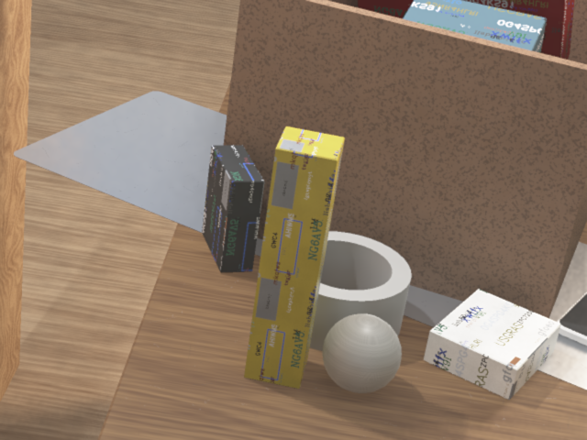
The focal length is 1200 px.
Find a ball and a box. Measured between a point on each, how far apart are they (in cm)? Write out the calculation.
Ball: at (361, 353), depth ≈ 83.3 cm
Box: at (492, 343), depth ≈ 89.7 cm
Gap across the image ≈ 10.1 cm
Depth gap = 89.7 − 83.3 = 6.4 cm
Straight-line distance = √(gap across the image² + depth gap²) = √(10.1² + 6.4²) = 12.0 cm
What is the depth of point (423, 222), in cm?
98.6
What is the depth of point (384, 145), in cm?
97.1
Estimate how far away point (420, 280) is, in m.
1.009
